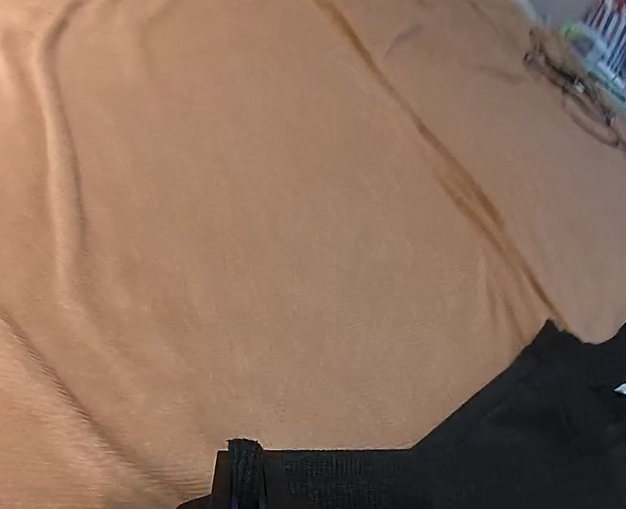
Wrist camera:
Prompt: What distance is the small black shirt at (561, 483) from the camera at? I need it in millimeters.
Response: Around 158 millimeters.

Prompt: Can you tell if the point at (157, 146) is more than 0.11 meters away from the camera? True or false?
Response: True

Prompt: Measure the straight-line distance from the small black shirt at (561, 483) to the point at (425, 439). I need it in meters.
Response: Around 0.082 meters, point to point.

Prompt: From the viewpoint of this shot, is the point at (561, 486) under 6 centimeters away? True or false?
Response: False

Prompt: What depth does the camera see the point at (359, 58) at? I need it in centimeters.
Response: Roughly 32.0 centimeters from the viewpoint.

